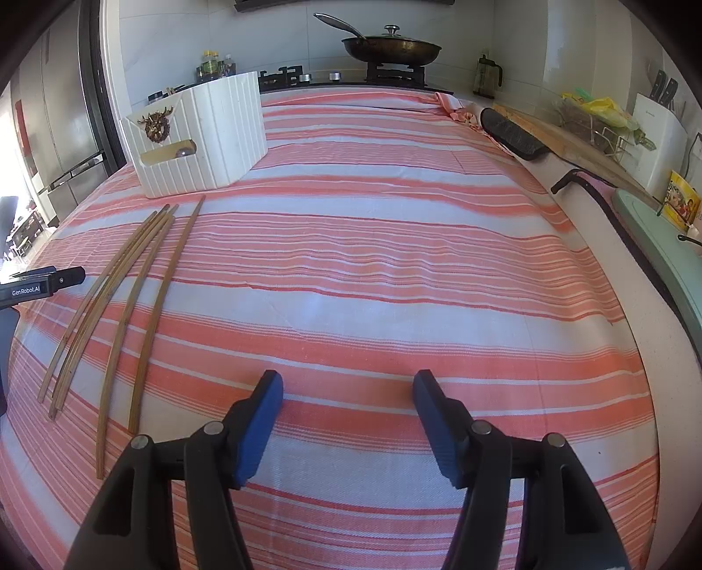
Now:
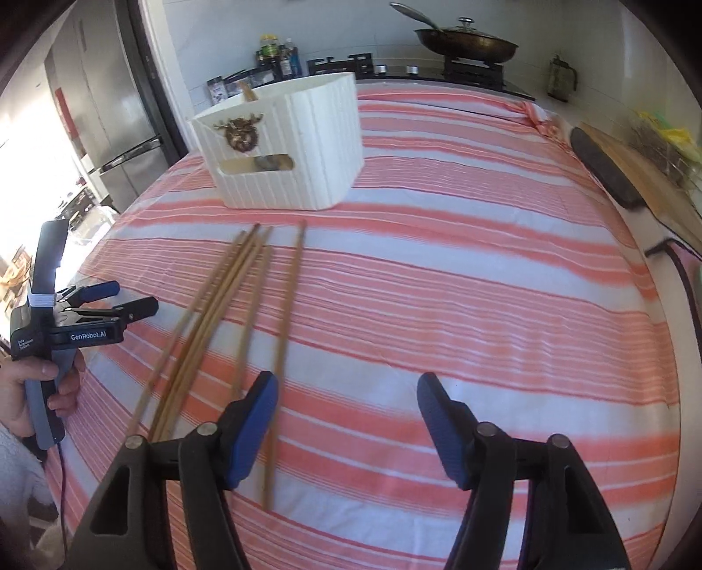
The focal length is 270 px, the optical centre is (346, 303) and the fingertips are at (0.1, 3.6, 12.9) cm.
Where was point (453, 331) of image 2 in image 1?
[317, 256]
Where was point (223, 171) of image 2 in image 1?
[143, 162]
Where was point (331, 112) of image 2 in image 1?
[228, 101]
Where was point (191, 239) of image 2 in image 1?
[115, 225]
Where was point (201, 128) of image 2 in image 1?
[128, 124]
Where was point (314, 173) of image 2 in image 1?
[212, 154]
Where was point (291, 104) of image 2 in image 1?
[194, 95]
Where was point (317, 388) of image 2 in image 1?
[185, 313]
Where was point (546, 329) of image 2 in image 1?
[426, 250]
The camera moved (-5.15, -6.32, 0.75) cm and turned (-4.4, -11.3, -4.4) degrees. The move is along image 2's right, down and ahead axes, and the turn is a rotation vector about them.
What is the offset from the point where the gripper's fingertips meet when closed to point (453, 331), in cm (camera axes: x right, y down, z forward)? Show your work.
Match in image 1: (317, 256)
Lens distortion: small
With the camera's turn undone = (317, 256) rotated by (4.4, 11.3, 4.4) degrees = (375, 234)
Parallax in y = 234 - 331 = -97 px
Pixels from centre = 234 - 303 = -69 px
Depth = (focal length * move down - pixels from centre * move ahead) / parallax = (270 * (-6.32) - (-69) * 0.75) / (-97) = (-1706.4 - (-51.75)) / (-97) = -1654.65 / (-97) = 17.1 cm
Right of the camera ~ 7.2 cm
Down from the camera ~ 1.9 cm
Offset = (right, down, depth) - fingertips = (7.2, 1.9, 17.1) - (0.1, 3.6, 12.9) = (7.1, -1.7, 4.2) cm
Between the fingers? no
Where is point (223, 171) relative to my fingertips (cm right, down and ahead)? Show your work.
Match in image 1: (143, 162)
Lens distortion: too large to triangulate
Depth ~ 24.7 cm
Right of the camera ~ -13.5 cm
Down from the camera ~ -14.4 cm
Offset = (right, down, depth) - fingertips = (-13.5, -14.4, 24.7) - (0.1, 3.6, 12.9) = (-13.6, -18.0, 11.8) cm
Between the fingers? no
